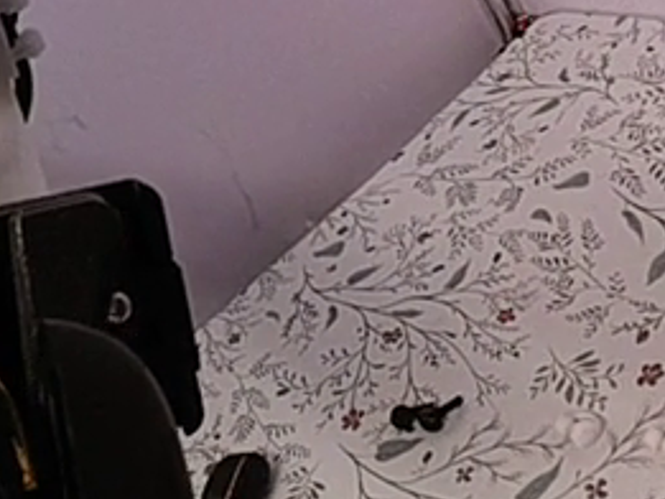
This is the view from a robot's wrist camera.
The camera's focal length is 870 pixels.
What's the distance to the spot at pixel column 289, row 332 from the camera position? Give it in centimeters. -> ~71.6 cm.
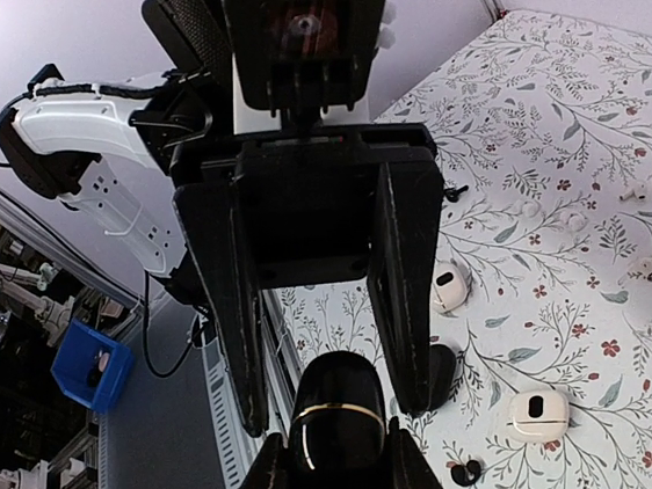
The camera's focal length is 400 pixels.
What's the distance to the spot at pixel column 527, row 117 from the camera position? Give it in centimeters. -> ~47.9 cm.
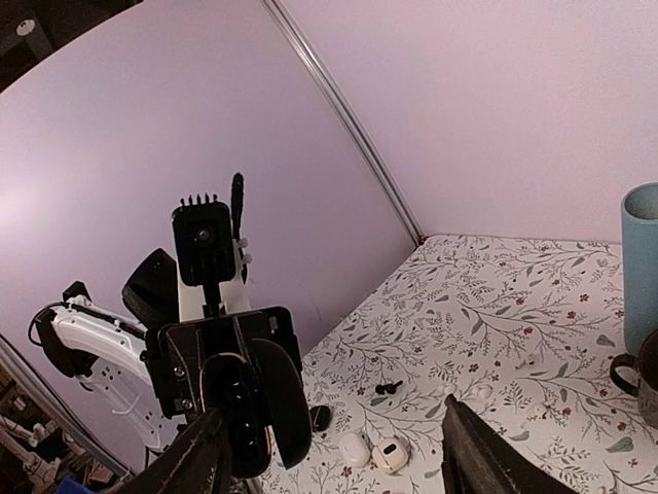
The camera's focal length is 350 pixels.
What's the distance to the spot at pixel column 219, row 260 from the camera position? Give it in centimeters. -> ~20.5 cm.
